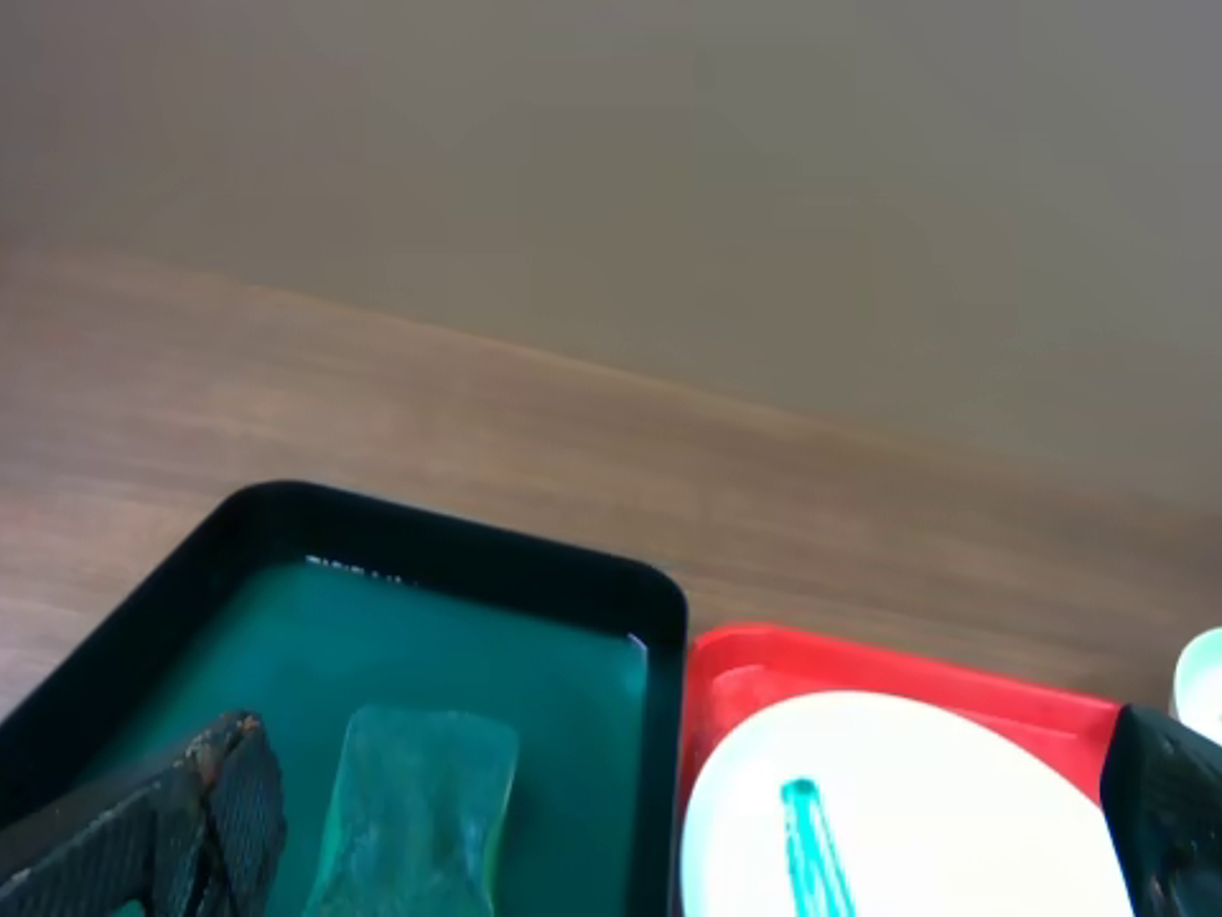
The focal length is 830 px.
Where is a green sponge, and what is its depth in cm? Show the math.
Location: (428, 762)
Opposite edges: (331, 805), (500, 832)
Size in the image = √((500 − 331)² + (832 − 805)²) = 171 px
Actual size ≈ 4.9 cm
Depth = focal length × actual size ÷ size in the image = 830 × 4.9 ÷ 171 = 23.8 cm
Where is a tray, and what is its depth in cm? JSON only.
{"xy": [339, 599], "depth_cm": 33.5}
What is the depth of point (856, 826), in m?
0.31
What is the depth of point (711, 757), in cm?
29.0
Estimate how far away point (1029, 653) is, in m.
0.44
